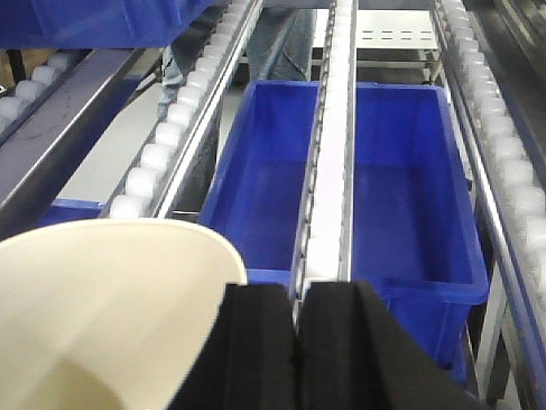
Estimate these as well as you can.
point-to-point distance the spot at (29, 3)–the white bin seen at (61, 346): 0.439m
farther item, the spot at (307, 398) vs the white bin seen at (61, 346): the white bin seen at (61, 346)
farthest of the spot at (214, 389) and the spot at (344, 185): the spot at (344, 185)
